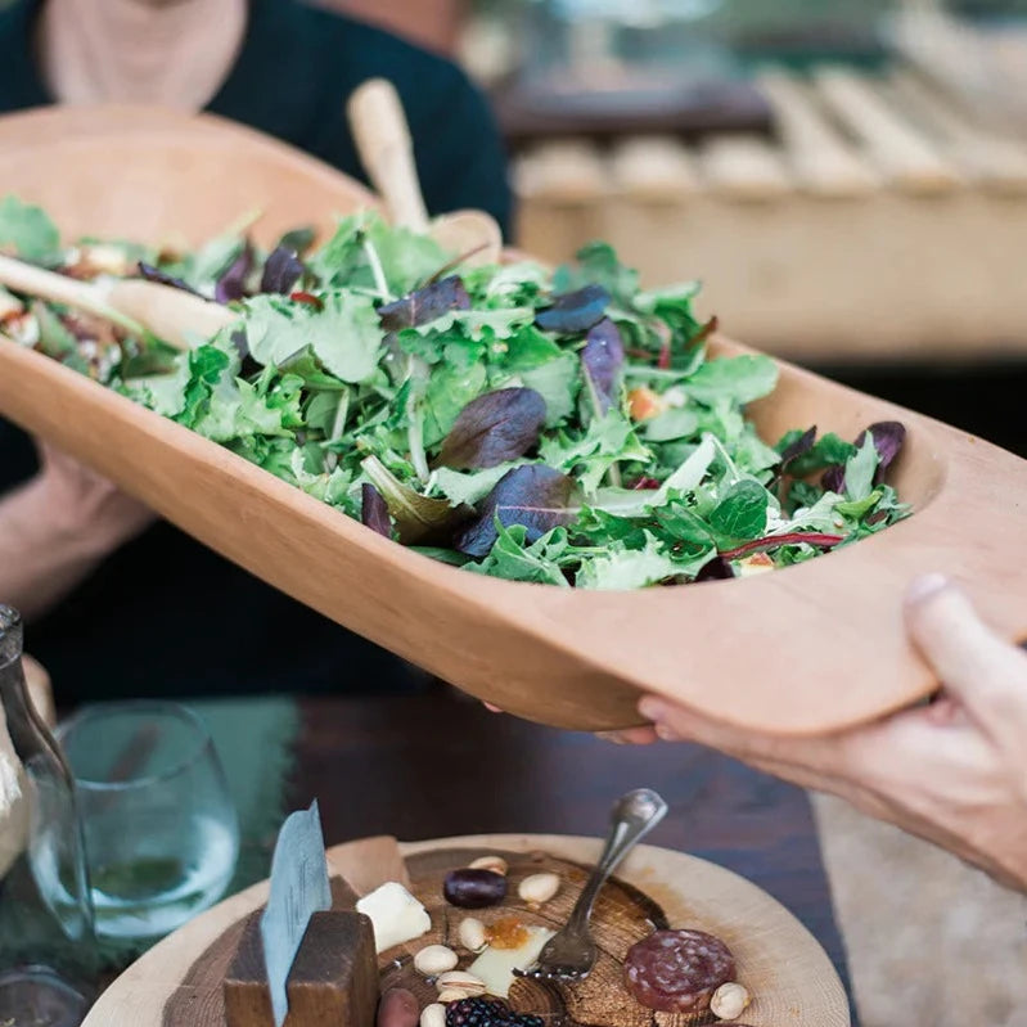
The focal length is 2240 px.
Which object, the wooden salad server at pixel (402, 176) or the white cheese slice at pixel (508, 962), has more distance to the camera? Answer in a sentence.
In this photo, of the wooden salad server at pixel (402, 176) and the white cheese slice at pixel (508, 962), the more distant one is the wooden salad server.

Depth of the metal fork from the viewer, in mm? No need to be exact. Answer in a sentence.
The metal fork has a depth from the camera of 958 mm.

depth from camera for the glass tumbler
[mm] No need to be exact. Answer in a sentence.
From the lens, the glass tumbler is about 1055 mm away.

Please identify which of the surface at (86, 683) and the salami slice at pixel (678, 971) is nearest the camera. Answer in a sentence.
Of the two, the surface at (86, 683) and the salami slice at pixel (678, 971), the one nearest the camera is the salami slice at pixel (678, 971).

